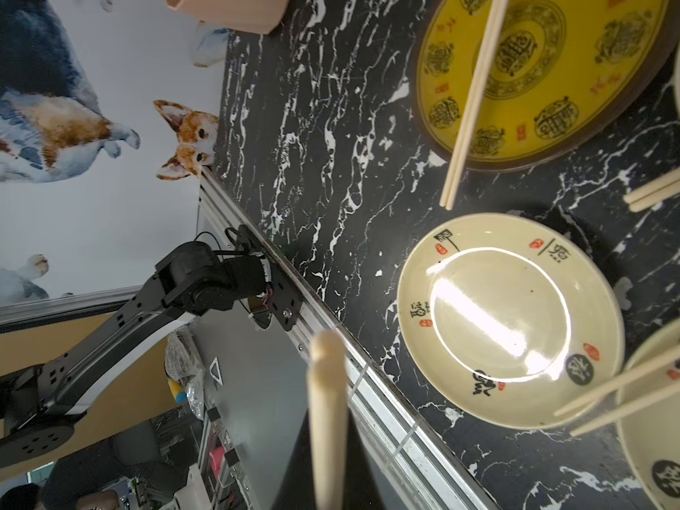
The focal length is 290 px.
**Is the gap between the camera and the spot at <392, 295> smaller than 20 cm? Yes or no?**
No.

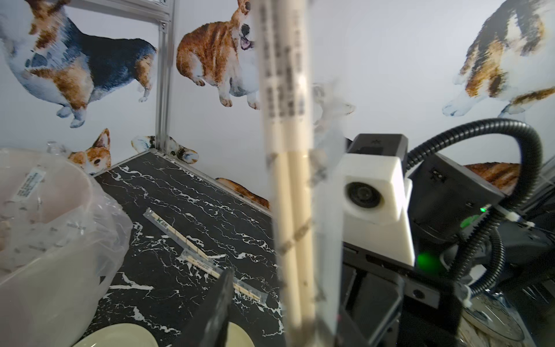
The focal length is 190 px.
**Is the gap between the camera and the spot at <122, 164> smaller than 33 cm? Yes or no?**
No.

